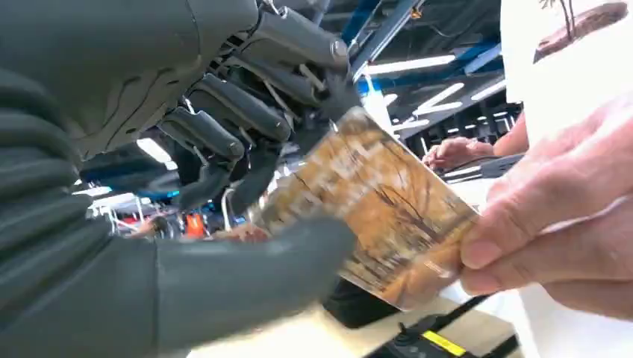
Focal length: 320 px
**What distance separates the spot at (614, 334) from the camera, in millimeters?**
230

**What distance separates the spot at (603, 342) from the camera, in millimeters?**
229

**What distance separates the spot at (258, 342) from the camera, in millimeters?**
698

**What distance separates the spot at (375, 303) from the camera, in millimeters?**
643

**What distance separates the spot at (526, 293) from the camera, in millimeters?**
222

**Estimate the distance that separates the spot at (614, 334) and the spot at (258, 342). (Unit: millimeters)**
632

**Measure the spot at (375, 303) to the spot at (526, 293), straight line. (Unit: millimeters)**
453

